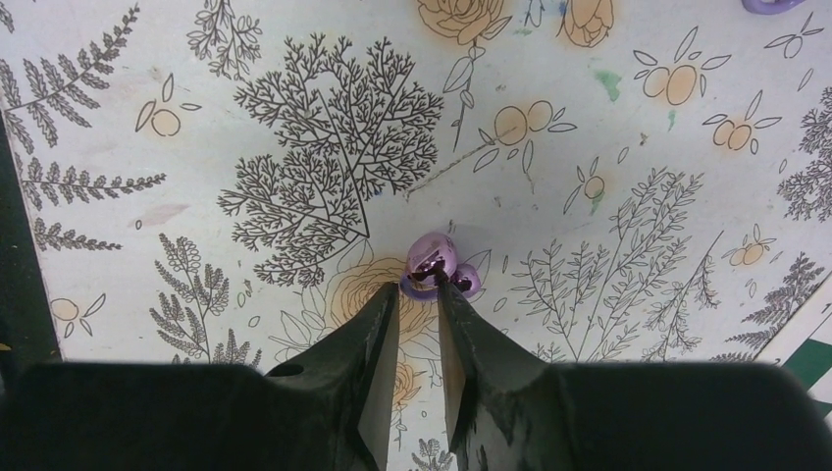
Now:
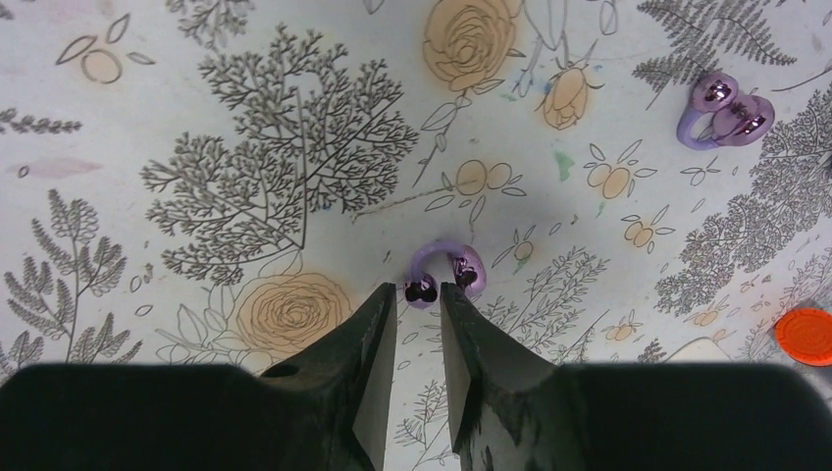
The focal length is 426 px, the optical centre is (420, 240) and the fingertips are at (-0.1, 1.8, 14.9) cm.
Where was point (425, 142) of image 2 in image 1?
[451, 104]
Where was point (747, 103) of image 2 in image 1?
out of view
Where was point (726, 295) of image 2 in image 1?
out of view
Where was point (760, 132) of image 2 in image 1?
out of view
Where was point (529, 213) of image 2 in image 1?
[587, 145]
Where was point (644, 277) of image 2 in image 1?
[757, 183]
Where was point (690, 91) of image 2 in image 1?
out of view
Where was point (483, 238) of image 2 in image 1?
[543, 185]
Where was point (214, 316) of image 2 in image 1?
[311, 316]
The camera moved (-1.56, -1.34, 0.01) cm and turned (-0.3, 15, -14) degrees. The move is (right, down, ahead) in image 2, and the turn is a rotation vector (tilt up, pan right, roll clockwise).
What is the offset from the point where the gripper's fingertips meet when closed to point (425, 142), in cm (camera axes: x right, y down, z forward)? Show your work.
Same point in image 1: (451, 104)
Lens distortion: small
Without the rotation = (451, 104) rotated by (0.3, -15, 14) degrees = (372, 99)
Disparity in x = 372 - 425 = -53 px
Pixels from centre = 372 - 420 = -48 px
Depth = (focal length × move right - pixels from centre × move ahead) / disparity = (426 × (-1.56) - (-48) × 0.01) / (-53) = (-664.56 - (-0.48)) / (-53) = -664.08 / (-53) = 12.5 cm
Right of the camera = (x - centre x) × depth / focal length = (425 - 420) × 12.5 / 426 = 0.1 cm
Down from the camera = (y - centre y) × depth / focal length = (142 - 240) × 12.5 / 426 = -2.9 cm
Offset = (right, down, depth) - fingertips = (0.1, -2.9, 12.5) - (-0.1, 1.8, 14.9) = (0.2, -4.7, -2.4) cm
Between the fingers? no
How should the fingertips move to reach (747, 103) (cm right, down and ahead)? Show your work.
Same point in image 1: out of view, so can't triangulate
Depth ≈ 15.0 cm
Right of the camera ≈ 11.7 cm
Down from the camera ≈ -4.9 cm
Offset = (right, down, depth) - fingertips = (11.7, -4.9, 15.0) - (-0.1, 1.8, 14.9) = (11.8, -6.7, 0.1) cm
Between the fingers? no
